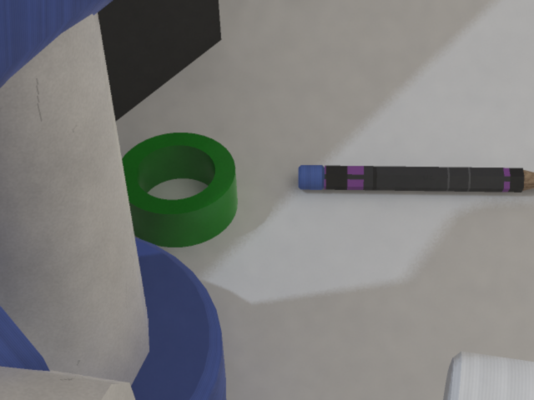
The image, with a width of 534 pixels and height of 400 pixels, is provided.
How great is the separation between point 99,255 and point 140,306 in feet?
0.14

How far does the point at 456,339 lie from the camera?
0.40m

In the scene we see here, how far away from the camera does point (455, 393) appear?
0.673 feet

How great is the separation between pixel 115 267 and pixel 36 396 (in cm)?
11.1

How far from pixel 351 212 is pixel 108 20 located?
130mm

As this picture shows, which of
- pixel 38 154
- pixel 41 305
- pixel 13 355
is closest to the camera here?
pixel 13 355

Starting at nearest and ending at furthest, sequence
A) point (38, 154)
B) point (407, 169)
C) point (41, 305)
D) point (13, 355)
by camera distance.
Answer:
point (13, 355), point (38, 154), point (41, 305), point (407, 169)

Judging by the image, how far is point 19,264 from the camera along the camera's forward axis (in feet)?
0.95

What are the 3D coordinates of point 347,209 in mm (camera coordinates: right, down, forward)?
(33, 4, 452)

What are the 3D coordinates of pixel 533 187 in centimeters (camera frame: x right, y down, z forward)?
(10.9, -0.5, 45.2)

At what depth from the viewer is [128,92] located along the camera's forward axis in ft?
1.62

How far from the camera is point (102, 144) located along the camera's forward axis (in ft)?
0.95

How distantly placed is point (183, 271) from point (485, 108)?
0.594 feet

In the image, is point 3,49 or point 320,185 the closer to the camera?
point 3,49

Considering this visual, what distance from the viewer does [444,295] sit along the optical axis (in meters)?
0.42

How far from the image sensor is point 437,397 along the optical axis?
38.6 centimetres

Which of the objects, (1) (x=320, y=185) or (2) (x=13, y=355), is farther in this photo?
(1) (x=320, y=185)

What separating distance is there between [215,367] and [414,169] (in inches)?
5.53

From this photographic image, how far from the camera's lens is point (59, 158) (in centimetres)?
27.4

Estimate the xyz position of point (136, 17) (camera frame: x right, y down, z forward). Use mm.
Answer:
(-57, -79, 477)

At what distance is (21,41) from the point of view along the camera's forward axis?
232mm

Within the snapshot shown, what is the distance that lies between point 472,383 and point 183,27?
33.3cm

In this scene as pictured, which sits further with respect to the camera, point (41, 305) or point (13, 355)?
point (41, 305)
